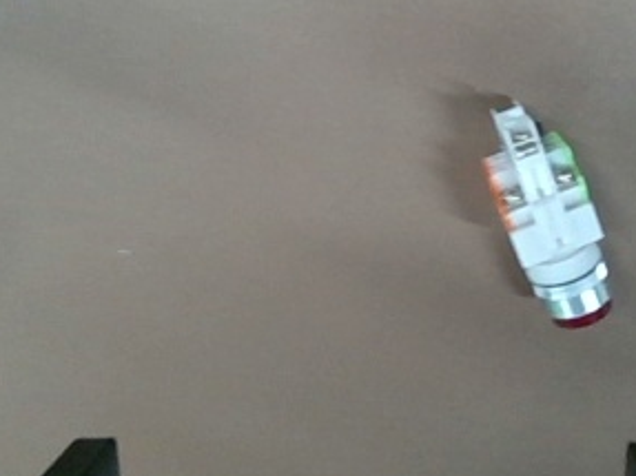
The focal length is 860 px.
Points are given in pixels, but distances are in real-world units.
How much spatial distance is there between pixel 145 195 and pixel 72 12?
0.07 m

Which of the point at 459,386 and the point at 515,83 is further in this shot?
the point at 459,386

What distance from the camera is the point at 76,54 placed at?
0.32 metres

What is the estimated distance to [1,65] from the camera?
1.043ft

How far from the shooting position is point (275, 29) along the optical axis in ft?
1.01

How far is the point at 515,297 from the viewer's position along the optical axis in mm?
340

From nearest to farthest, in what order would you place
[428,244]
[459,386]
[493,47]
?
[493,47], [428,244], [459,386]

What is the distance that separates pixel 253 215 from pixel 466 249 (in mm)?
83

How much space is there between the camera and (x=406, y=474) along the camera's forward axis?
37.1 cm

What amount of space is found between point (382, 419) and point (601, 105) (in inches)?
6.15

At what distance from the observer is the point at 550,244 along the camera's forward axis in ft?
0.96

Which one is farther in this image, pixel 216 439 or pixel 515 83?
pixel 216 439

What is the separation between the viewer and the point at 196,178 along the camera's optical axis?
1.079 ft

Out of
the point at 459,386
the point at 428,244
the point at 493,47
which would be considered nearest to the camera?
the point at 493,47

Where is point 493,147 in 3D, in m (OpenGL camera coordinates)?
(0.066, 0.034, -0.318)

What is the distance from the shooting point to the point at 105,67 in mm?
316

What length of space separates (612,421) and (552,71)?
0.15 m

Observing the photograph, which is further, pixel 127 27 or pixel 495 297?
pixel 495 297

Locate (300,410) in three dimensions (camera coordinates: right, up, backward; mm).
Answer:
(-6, -70, -362)

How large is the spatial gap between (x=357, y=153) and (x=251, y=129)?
1.58 inches

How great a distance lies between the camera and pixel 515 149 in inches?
11.20

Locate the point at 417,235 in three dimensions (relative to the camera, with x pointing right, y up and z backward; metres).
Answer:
(0.039, 0.001, -0.332)

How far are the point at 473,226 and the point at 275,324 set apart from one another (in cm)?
8.7
